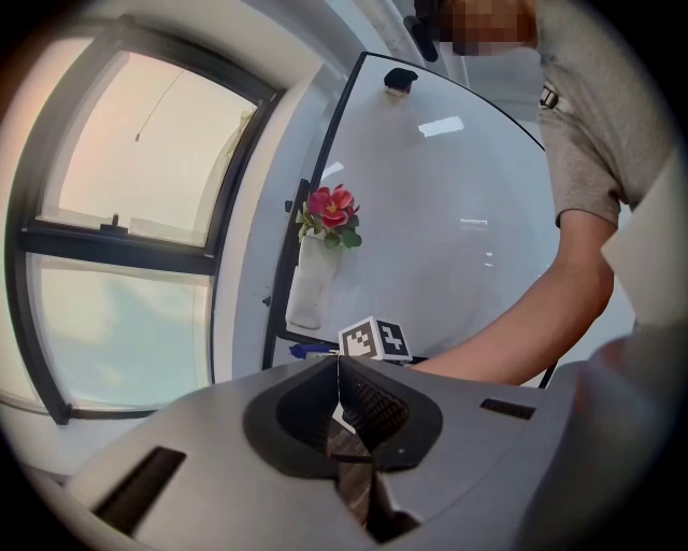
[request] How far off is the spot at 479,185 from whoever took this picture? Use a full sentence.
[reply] Looking through the camera, the spot at 479,185 is about 12.1 in away.
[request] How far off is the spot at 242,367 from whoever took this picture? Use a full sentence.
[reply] Looking through the camera, the spot at 242,367 is about 17.2 in away.
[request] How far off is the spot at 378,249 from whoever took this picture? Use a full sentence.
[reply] Looking through the camera, the spot at 378,249 is about 12.6 in away.
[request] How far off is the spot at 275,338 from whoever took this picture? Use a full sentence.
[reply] Looking through the camera, the spot at 275,338 is about 13.1 in away.
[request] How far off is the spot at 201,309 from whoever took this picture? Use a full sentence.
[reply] Looking through the camera, the spot at 201,309 is about 22.9 in away.
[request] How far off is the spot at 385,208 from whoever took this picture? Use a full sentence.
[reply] Looking through the camera, the spot at 385,208 is about 12.2 in away.
